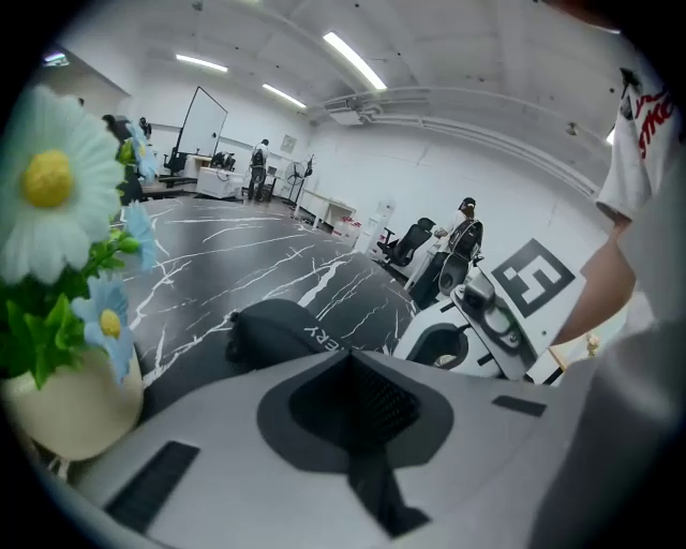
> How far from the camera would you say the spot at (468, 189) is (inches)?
86.3 in
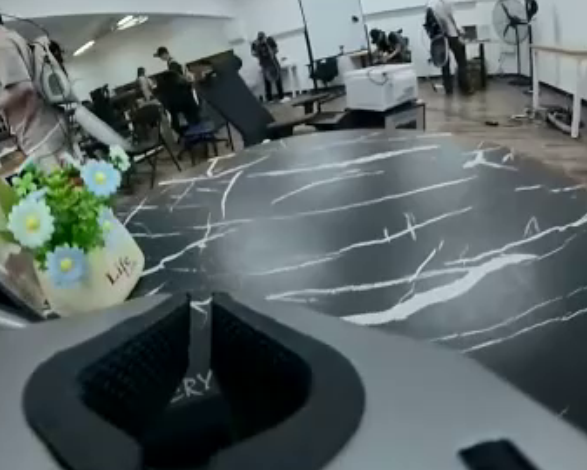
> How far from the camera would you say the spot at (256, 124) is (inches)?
57.5 in
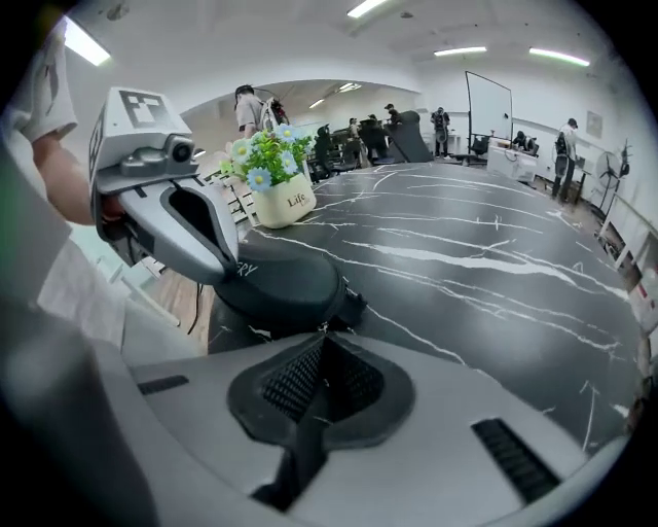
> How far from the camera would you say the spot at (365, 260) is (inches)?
6.8 in
